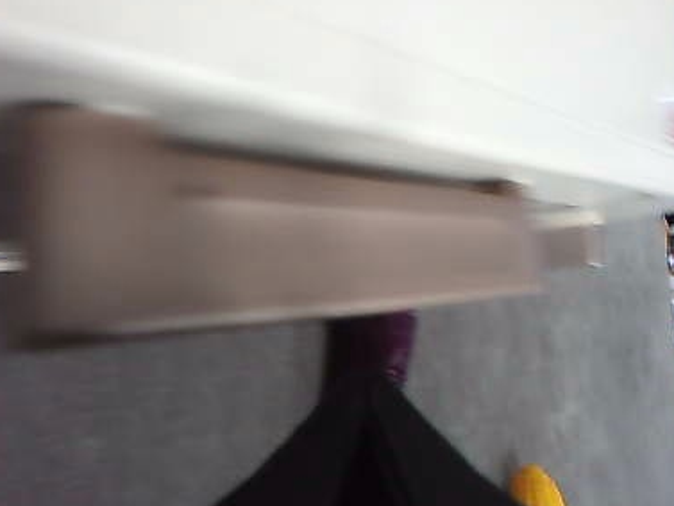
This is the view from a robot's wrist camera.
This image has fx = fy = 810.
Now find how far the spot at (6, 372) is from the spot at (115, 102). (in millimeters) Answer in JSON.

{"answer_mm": 224}

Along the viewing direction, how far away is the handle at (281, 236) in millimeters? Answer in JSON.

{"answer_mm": 118}

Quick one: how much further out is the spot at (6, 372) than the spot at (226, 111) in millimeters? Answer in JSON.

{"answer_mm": 191}

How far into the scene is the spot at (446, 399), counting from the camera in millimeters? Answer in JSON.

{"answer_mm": 525}

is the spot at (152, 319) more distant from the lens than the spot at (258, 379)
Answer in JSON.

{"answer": false}

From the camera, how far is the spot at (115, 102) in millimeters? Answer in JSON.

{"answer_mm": 92}

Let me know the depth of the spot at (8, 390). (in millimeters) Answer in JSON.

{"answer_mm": 288}

